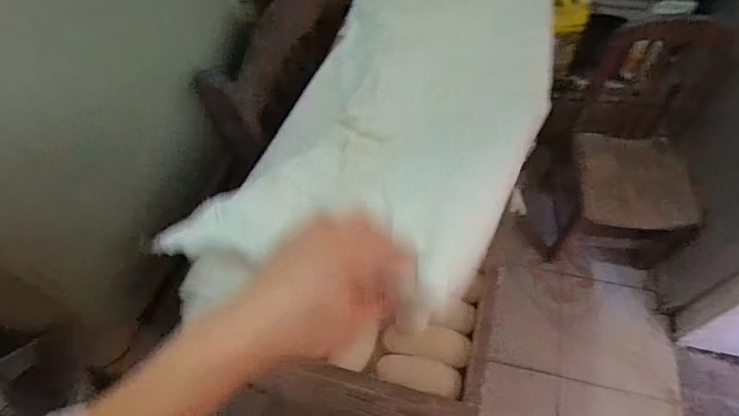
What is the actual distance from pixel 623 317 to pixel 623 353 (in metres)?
0.106

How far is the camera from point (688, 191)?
1171 millimetres

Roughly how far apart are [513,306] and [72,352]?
41.60 inches

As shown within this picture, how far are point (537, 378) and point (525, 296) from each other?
0.708 ft

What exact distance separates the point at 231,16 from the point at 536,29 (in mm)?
447

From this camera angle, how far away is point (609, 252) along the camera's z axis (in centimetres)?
136.4

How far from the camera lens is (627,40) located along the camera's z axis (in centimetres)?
120.2

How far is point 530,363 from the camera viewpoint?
120.2 centimetres

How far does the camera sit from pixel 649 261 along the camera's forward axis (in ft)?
4.304

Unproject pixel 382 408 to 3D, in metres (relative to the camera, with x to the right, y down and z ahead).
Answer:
(0.015, 0.230, 0.533)

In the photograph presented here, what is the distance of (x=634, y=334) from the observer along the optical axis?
127.3 centimetres

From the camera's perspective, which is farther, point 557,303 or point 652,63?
point 557,303

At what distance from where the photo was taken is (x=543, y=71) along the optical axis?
0.661 meters

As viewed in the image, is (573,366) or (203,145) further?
(573,366)

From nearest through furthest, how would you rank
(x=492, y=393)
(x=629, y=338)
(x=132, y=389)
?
(x=132, y=389)
(x=492, y=393)
(x=629, y=338)

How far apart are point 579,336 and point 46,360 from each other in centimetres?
121.6

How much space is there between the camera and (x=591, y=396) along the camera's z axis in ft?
3.902

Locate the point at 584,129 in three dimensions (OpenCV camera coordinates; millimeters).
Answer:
(618, -226, 1333)

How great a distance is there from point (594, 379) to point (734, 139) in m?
0.680

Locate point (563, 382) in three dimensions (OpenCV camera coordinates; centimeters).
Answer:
(50.0, 45.0, 119.4)

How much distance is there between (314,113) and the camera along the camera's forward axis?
65.8 cm

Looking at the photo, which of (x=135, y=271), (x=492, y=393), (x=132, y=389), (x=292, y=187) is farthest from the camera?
(x=492, y=393)

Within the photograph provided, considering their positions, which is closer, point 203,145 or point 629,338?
point 203,145
